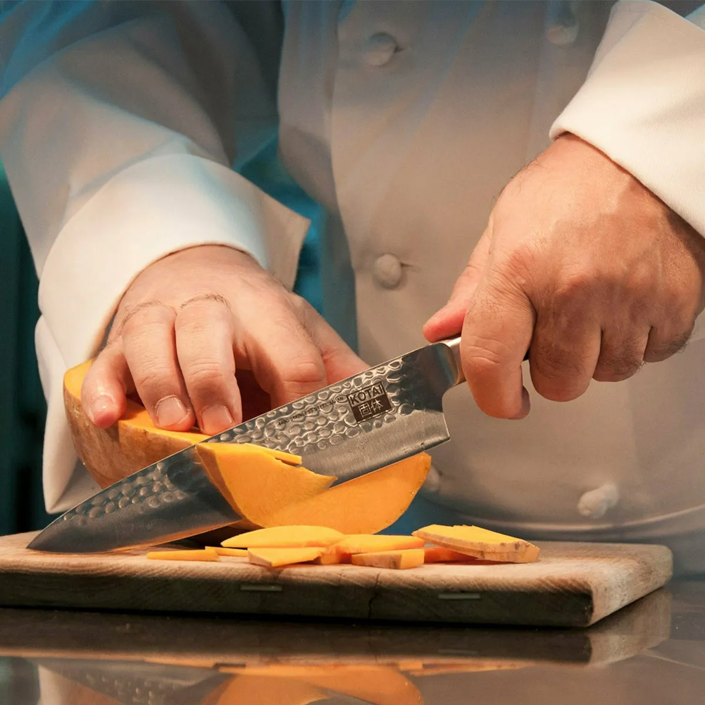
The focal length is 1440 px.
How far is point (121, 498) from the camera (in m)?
0.67
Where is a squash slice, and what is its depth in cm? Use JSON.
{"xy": [390, 559], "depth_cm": 61.0}
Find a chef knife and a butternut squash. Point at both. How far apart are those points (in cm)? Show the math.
Chef knife: pixel (299, 429), depth ≈ 67.3 cm
Butternut squash: pixel (267, 503), depth ≈ 66.3 cm
Offset across the image ≈ 3.7 cm
Depth offset = 67.3 - 66.3 = 1.0 cm
Straight-line distance = √(offset across the image² + depth offset²) = √(3.7² + 1.0²) = 3.8 cm
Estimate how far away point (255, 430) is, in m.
0.67
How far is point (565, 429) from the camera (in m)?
0.81
